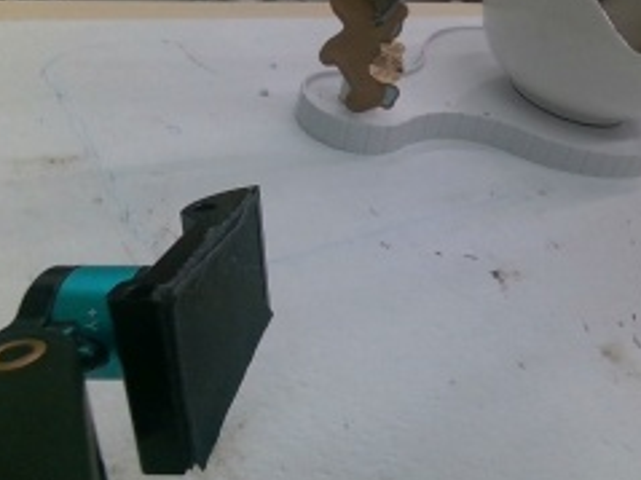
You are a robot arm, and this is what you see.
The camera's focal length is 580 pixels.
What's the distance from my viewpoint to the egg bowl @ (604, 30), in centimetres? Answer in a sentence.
The z-distance from the camera to the egg bowl @ (604, 30) is 25.9 centimetres.

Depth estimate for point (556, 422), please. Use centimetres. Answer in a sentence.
The z-distance from the camera to point (556, 422) is 17.9 centimetres.

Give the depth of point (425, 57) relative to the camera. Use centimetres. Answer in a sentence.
Point (425, 57) appears at a camera distance of 35.5 centimetres.

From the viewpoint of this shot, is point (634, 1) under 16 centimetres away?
no

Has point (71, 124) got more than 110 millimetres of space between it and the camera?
yes

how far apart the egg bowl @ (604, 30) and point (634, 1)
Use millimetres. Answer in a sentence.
Point (634, 1) lies at a distance from the egg bowl @ (604, 30) of about 58 millimetres.

